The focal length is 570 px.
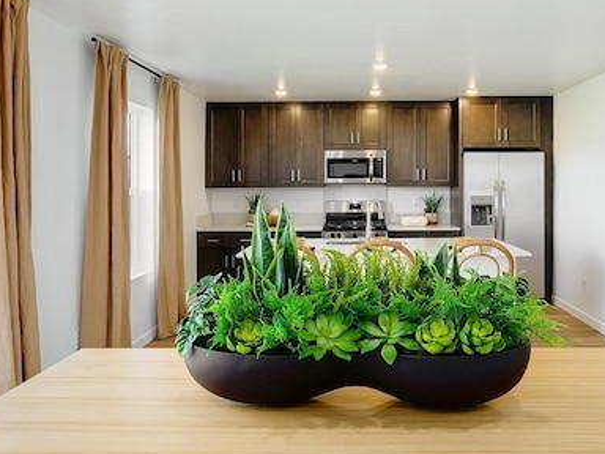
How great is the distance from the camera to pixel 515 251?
3780mm

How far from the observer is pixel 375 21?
132 inches

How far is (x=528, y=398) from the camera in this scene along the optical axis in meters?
1.13

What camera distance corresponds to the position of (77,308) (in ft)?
12.9

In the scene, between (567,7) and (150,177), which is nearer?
(567,7)

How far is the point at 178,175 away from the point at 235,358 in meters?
4.70

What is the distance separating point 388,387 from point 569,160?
543 centimetres

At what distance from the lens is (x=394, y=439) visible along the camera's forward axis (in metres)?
0.97

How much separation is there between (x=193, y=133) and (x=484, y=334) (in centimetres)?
570

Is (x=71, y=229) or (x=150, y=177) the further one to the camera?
(x=150, y=177)

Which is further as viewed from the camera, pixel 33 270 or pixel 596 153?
pixel 596 153

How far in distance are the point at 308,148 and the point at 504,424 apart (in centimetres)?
583

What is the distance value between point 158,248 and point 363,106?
286 centimetres

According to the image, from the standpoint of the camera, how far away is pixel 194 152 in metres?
6.44

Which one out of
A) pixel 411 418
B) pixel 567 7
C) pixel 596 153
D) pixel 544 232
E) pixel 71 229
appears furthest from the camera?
pixel 544 232

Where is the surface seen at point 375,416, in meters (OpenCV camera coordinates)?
(0.14, 0.35, 1.07)

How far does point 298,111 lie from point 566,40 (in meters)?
3.50

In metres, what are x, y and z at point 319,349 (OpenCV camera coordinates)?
(0.03, 0.21, 1.02)

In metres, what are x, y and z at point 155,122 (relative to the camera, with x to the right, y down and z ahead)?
(-1.32, -0.95, 5.28)

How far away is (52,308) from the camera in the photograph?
3.61 meters

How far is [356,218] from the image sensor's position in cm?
691

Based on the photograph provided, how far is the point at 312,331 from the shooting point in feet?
3.36

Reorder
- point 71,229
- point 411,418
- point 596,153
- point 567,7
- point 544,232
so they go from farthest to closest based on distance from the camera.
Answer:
1. point 544,232
2. point 596,153
3. point 71,229
4. point 567,7
5. point 411,418
